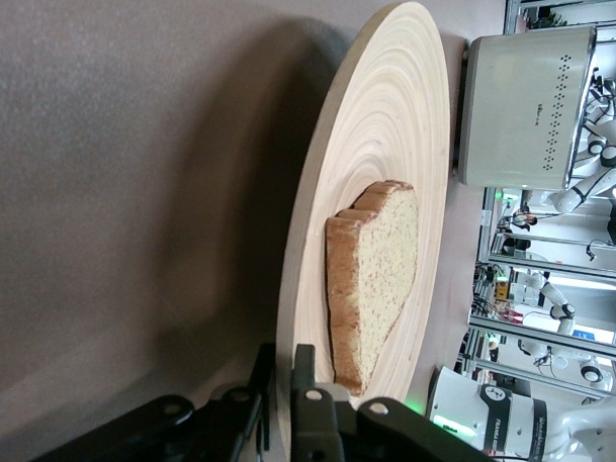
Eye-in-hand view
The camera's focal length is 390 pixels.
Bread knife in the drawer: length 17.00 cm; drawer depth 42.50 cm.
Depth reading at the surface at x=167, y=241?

It's 0.146 m away.

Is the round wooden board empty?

No, bread is on it.

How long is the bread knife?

17.00 cm

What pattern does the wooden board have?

Curved, ring-like wood grain

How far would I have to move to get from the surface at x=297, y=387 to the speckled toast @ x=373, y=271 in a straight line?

It comes to 0.120 m.

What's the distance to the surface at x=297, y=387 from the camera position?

Estimated at 0.126 m.

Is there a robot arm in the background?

Yes, white robot arms are visible in the background.

